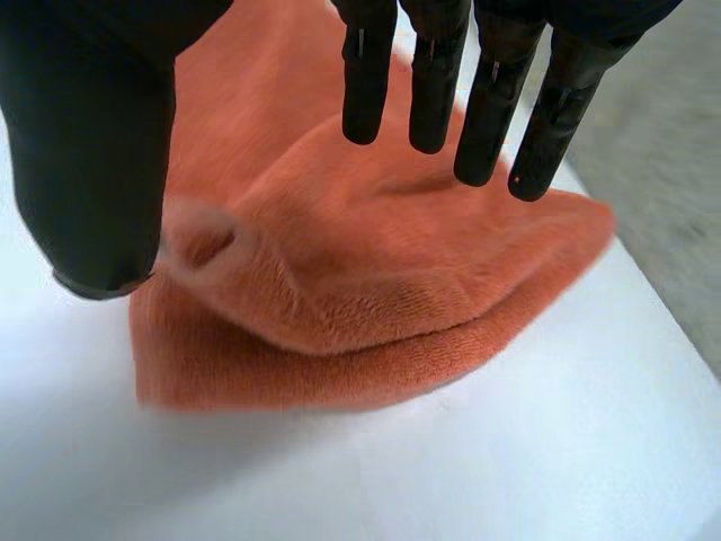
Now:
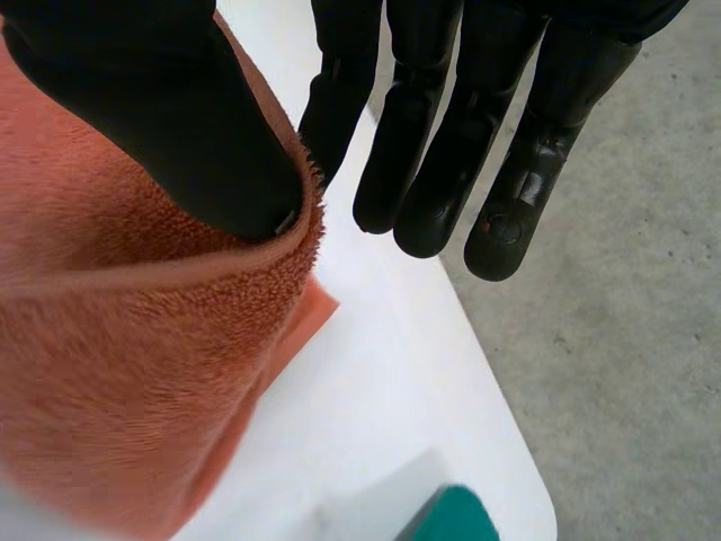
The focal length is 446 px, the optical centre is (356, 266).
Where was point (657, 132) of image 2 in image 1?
out of view
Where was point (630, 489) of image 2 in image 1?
out of view
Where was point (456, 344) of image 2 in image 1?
[700, 391]
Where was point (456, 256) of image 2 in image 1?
[679, 288]
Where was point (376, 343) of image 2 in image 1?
[628, 380]
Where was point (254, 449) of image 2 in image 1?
[551, 490]
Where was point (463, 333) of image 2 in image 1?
[702, 379]
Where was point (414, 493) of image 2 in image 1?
out of view
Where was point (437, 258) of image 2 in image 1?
[653, 291]
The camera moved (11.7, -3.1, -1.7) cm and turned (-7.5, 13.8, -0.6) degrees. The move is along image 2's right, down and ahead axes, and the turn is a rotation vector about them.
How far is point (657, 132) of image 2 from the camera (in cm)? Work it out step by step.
In image 1: out of view, so can't triangulate
Depth by eye ≈ 49.4 cm
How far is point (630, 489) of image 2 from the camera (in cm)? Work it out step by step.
In image 1: out of view, so can't triangulate
Depth by eye ≈ 56.0 cm
